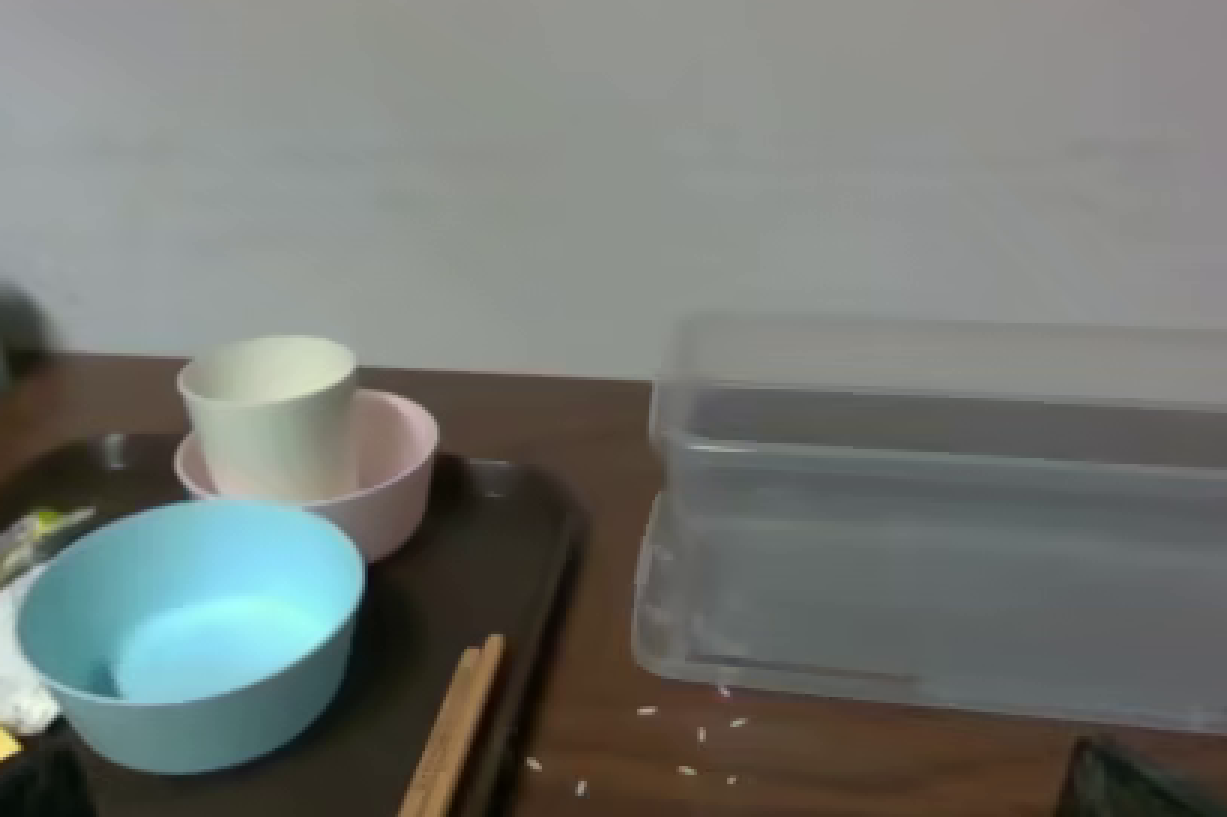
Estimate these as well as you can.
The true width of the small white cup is 2.6 inches.
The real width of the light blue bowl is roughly 4.4 inches.
